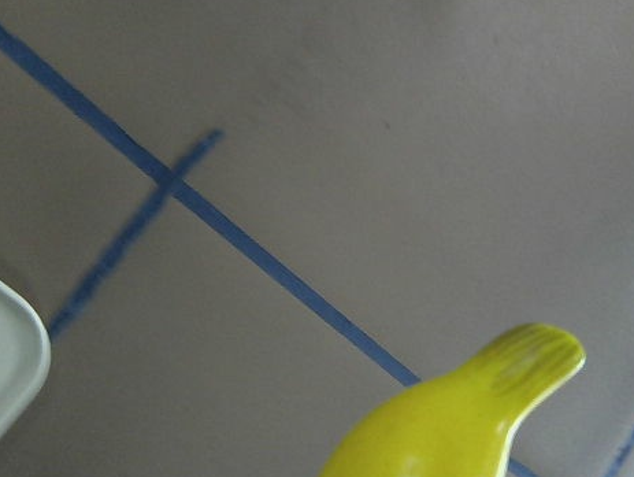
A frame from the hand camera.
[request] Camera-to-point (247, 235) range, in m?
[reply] Estimated at 0.373 m.
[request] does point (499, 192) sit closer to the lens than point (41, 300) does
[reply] No.
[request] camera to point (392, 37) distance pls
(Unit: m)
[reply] Roughly 0.381 m from the viewpoint.
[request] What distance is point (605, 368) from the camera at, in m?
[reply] I'd estimate 0.502 m.
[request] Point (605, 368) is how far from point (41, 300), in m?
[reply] That's roughly 0.415 m.
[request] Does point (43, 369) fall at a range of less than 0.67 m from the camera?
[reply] Yes.
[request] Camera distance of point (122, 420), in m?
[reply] 0.369 m or so.
